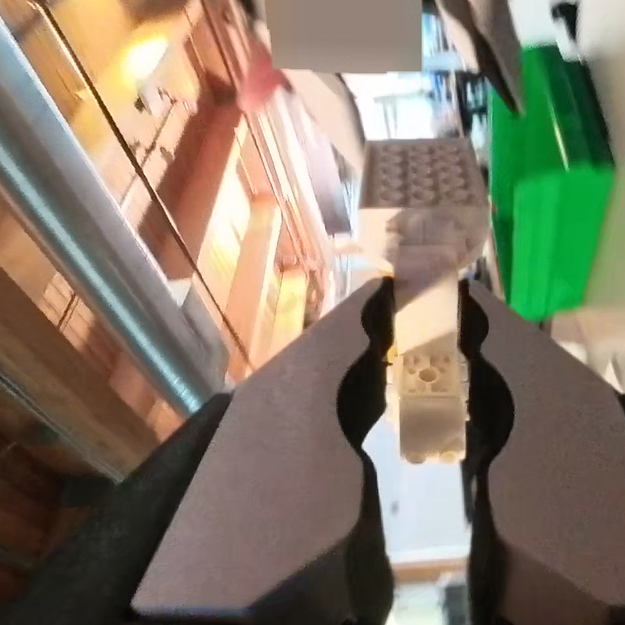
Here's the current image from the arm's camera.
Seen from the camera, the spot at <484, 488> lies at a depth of 74 mm.
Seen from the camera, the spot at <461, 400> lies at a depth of 136 mm.
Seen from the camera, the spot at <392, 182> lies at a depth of 147 mm.
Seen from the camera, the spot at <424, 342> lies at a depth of 141 mm.
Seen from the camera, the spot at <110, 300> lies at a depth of 3182 mm.
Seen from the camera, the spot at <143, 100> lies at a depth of 4539 mm.
